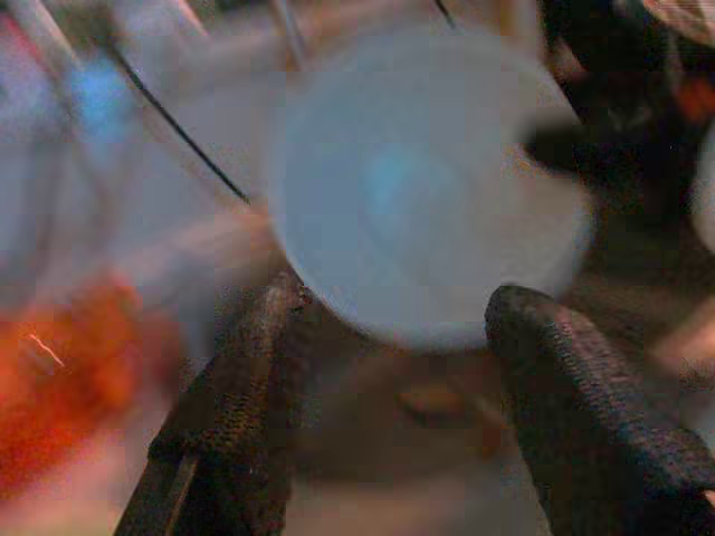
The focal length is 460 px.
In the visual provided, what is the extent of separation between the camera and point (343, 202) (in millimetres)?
239

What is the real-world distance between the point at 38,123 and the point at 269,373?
49.0 centimetres

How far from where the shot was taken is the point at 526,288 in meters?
0.094

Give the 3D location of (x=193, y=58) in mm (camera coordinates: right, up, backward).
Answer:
(-174, 224, -467)

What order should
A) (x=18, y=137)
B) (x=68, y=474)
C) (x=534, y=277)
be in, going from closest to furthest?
(x=534, y=277), (x=68, y=474), (x=18, y=137)

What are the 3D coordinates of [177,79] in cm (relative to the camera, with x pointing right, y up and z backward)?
(-19.1, 20.2, -46.7)

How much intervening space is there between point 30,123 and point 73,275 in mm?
156

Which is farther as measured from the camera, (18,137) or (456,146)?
(18,137)

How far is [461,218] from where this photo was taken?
23.9cm

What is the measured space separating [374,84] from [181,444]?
22.1 cm

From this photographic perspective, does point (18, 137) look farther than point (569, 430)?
Yes

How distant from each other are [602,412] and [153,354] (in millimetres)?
369

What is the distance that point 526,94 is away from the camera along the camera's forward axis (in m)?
0.222

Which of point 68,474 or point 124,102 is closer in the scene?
point 68,474

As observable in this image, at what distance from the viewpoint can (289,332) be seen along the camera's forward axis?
0.081 metres

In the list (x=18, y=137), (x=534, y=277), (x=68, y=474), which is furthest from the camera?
(x=18, y=137)

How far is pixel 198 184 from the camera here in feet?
1.718

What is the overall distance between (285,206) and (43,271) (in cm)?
37.7

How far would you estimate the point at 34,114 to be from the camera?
425mm

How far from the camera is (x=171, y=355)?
0.379 m

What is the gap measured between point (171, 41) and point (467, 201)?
38.1 cm

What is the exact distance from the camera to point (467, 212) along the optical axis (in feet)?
0.782

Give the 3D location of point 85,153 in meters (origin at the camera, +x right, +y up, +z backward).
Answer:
(-0.278, 0.121, -0.454)
